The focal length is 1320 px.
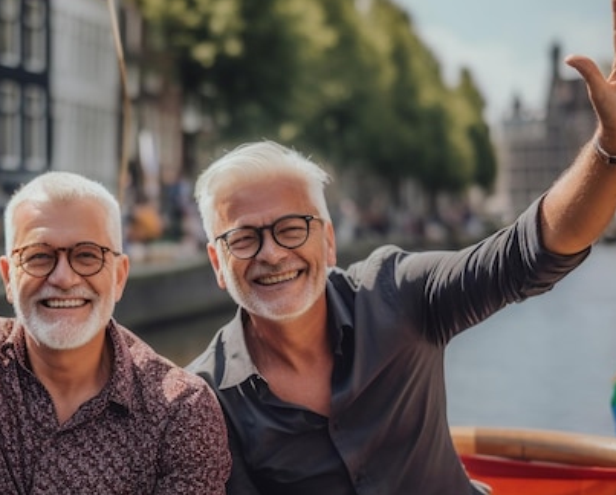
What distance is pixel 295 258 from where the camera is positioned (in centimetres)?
268

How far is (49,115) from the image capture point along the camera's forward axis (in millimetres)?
30464

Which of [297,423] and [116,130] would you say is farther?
[116,130]

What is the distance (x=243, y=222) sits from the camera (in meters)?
2.70

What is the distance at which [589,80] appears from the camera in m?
2.37

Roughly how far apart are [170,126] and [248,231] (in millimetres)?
34431

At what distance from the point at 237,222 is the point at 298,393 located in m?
0.37

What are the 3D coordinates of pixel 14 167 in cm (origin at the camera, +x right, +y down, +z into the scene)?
(-636, -174, 2843)

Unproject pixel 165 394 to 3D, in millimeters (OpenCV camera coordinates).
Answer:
(-266, 276, 2470)

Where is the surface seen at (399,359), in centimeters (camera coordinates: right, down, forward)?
(19, 23, 269)

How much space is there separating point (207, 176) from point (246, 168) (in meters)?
0.10

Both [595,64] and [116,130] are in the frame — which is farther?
[116,130]

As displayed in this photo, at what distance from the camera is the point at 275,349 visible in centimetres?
275

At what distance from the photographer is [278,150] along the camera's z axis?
279cm

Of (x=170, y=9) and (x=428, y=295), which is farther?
(x=170, y=9)

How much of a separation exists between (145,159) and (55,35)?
381 inches

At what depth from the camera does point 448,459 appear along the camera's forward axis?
2.76 metres

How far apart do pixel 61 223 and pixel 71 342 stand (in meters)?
0.24

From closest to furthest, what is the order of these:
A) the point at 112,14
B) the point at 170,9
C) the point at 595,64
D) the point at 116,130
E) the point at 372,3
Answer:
the point at 595,64, the point at 112,14, the point at 170,9, the point at 116,130, the point at 372,3

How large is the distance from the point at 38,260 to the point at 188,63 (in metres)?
27.1

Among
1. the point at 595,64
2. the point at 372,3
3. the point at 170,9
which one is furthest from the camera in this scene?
the point at 372,3

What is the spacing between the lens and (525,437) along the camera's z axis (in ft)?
12.3

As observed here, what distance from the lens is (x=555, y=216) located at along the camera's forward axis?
252 centimetres
